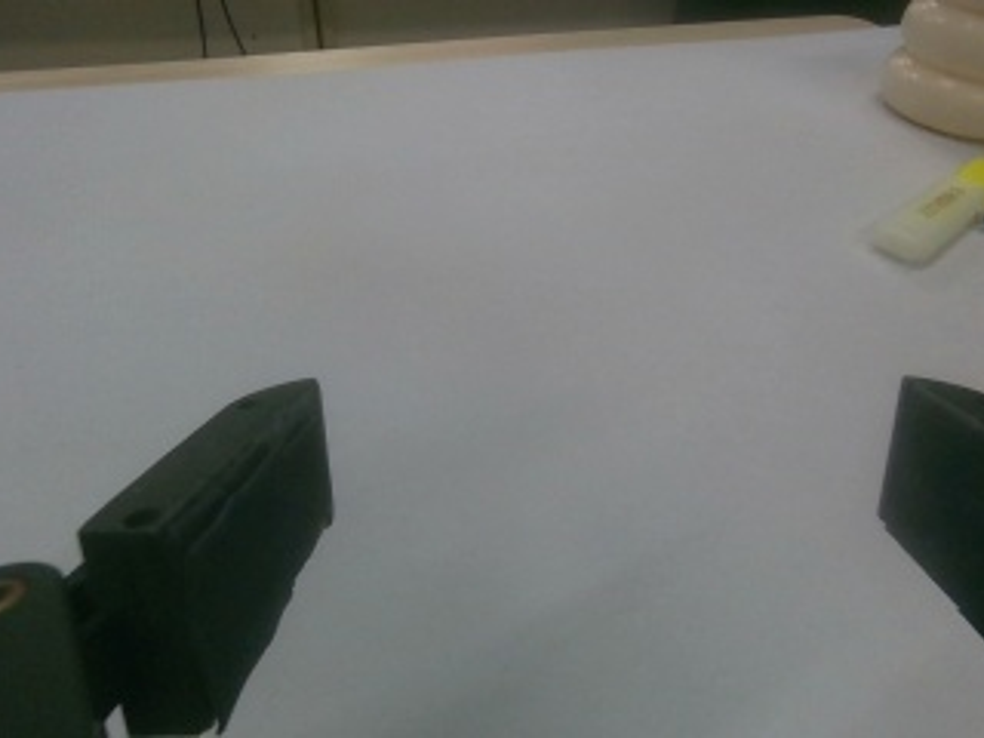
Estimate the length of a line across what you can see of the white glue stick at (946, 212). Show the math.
True size ~ 2.5 cm
Edge pixels: (930, 187), (959, 231)
Size in pixels = sqrt((959 - 930)**2 + (231 - 187)**2) = 53 px
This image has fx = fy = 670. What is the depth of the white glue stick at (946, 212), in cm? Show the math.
Depth = focal length * true size / size in pixels = 670 * 2.5 / 53 = 31.6 cm
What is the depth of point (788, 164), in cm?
35.4
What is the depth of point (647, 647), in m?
0.154
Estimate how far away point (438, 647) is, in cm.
15.0
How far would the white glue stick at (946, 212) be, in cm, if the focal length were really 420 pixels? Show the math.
Depth = focal length * true size / size in pixels = 420 * 2.5 / 53 = 19.8 cm
